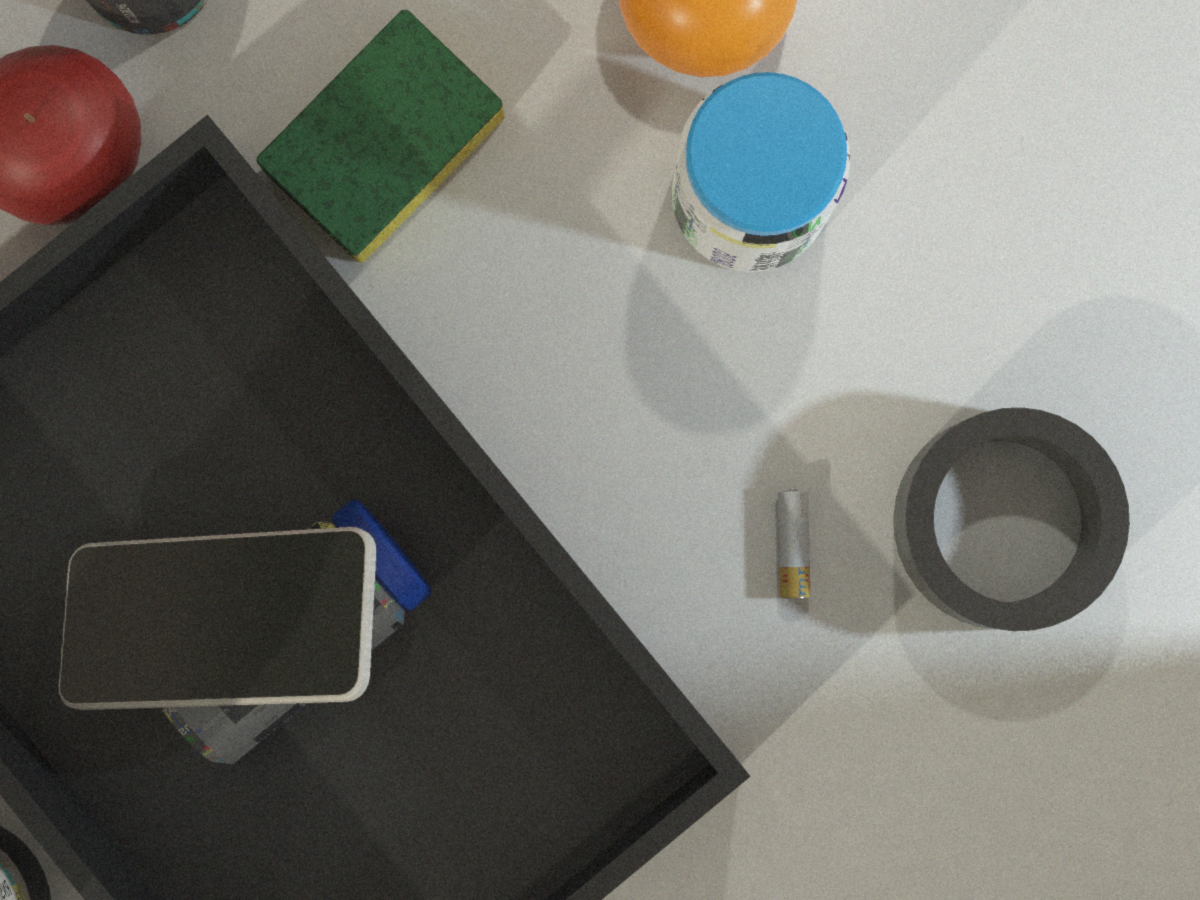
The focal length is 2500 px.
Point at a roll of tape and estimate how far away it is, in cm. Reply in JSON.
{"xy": [1089, 489], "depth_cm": 114.4}
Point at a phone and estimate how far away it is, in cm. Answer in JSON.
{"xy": [219, 620], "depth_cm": 109.9}
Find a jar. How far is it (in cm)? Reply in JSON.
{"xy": [759, 171], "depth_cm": 106.5}
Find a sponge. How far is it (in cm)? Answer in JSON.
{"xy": [382, 136], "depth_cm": 115.4}
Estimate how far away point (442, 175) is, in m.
1.172
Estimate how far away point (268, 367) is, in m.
1.179
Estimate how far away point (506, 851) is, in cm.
116.7
